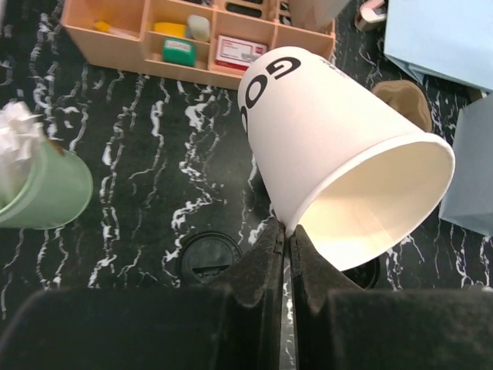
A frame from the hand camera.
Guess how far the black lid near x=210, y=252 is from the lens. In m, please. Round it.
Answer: 0.45 m from the camera.
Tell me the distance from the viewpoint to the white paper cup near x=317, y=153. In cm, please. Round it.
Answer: Somewhere near 13 cm.
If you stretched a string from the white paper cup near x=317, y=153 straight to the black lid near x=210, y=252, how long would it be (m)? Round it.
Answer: Estimated: 0.36 m.
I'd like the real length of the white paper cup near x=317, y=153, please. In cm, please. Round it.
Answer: I'd put the white paper cup near x=317, y=153 at 12 cm.
